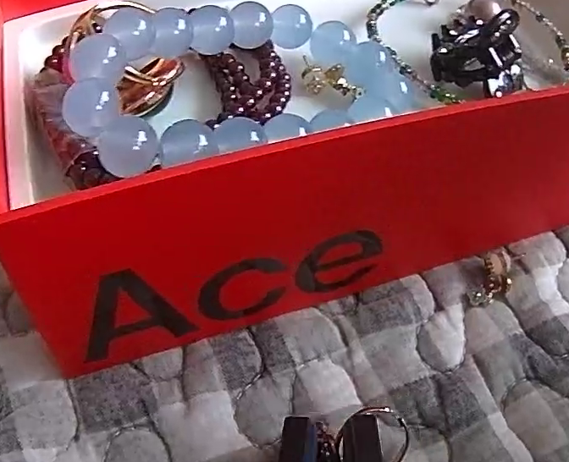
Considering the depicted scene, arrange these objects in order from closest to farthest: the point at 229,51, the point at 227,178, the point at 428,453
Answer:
the point at 227,178
the point at 428,453
the point at 229,51

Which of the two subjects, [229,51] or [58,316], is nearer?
[58,316]

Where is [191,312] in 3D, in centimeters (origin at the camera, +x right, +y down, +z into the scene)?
(-2.1, 1.8, 13.6)

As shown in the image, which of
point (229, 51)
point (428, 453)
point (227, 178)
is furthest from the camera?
point (229, 51)

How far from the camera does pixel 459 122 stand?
11.8 cm

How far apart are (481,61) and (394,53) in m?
0.02

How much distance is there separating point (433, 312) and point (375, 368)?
0.02 meters

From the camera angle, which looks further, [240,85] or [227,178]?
[240,85]

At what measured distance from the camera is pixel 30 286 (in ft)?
0.36

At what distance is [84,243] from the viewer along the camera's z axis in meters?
0.11

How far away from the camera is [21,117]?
0.430 feet

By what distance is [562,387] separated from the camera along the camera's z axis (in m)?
0.14

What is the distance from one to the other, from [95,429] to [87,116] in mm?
68

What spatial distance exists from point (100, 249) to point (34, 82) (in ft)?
0.18

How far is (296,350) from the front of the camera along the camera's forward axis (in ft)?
0.47

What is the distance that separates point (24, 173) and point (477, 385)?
0.370 ft

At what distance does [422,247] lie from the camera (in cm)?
15.1

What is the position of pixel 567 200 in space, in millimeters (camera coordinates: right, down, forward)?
(79, -9, 161)

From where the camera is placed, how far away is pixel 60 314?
0.12 m

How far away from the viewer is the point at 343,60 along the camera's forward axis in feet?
0.49

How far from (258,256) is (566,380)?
0.270 feet

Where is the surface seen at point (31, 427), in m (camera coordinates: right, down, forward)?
(-0.058, 0.044, 0.128)

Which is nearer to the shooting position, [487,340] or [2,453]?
[2,453]
